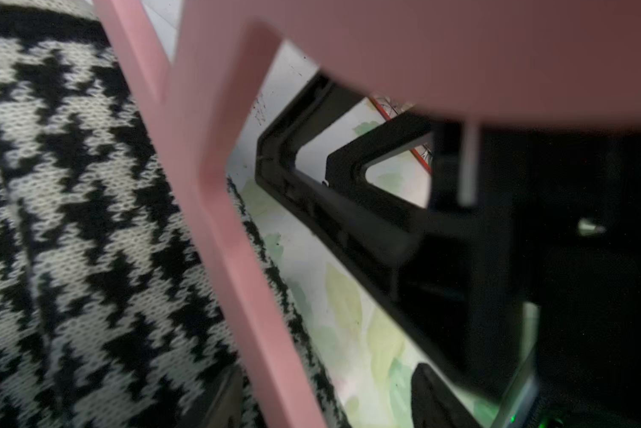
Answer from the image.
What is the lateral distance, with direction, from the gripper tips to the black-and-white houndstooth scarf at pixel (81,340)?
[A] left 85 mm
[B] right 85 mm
A
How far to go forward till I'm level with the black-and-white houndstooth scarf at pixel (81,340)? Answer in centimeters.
0.5 cm
